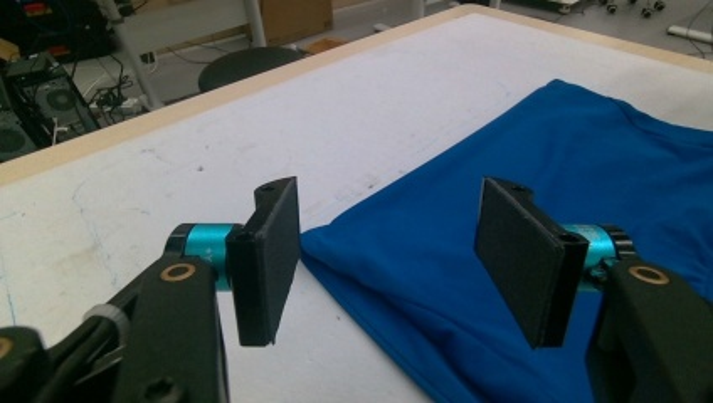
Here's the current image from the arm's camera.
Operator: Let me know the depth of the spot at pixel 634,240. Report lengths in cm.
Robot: 24.5
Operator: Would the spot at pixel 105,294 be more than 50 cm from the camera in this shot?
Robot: No.
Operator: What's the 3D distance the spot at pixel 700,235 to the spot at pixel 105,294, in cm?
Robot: 39.4
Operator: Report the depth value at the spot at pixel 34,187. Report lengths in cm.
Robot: 30.8
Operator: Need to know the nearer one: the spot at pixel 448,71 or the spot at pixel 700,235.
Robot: spot at pixel 700,235
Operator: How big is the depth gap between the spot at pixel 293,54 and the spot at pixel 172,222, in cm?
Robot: 80.5
